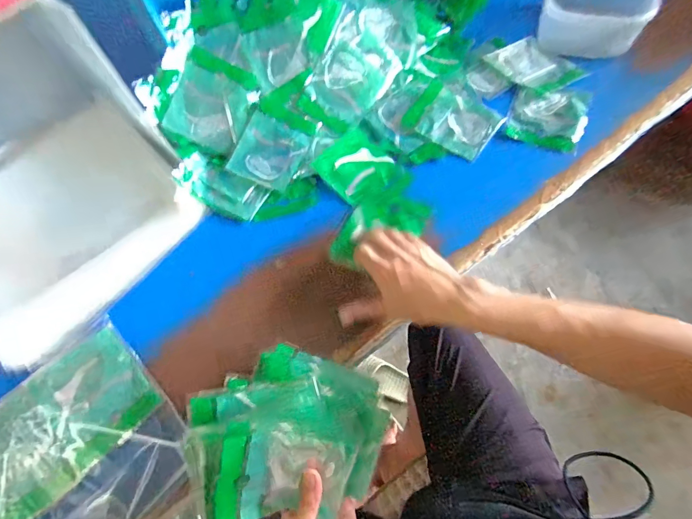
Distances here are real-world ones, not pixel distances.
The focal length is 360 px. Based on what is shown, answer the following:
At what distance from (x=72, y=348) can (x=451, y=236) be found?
1.665ft

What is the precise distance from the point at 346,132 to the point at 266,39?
19.0cm

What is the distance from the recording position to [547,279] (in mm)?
1131

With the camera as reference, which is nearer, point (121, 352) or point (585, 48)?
point (121, 352)

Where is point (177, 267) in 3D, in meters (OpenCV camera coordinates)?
(-0.240, 0.012, 0.513)

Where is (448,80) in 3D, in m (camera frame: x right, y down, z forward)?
(0.176, -0.308, 0.619)

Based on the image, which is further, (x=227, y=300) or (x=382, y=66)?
(x=382, y=66)

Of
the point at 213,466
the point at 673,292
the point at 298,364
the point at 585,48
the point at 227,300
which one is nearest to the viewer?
the point at 213,466

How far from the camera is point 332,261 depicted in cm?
48.8

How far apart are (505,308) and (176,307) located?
0.420 m

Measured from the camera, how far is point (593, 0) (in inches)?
23.63

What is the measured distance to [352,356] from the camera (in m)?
0.444

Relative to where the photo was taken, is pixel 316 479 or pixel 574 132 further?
pixel 574 132

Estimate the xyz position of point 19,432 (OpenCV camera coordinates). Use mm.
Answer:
(-367, 195, 405)

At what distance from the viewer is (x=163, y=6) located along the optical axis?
535 millimetres

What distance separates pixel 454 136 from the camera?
0.559m

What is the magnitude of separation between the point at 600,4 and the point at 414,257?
57.8 centimetres

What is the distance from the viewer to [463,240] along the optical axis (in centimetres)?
49.6

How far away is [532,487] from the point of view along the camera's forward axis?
460 mm

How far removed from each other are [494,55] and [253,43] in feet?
1.362

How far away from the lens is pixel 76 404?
416 millimetres

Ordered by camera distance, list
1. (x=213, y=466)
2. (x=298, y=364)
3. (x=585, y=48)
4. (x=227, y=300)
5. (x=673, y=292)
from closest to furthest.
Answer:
(x=213, y=466)
(x=298, y=364)
(x=227, y=300)
(x=585, y=48)
(x=673, y=292)

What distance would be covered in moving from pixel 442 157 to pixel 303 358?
1.176 ft
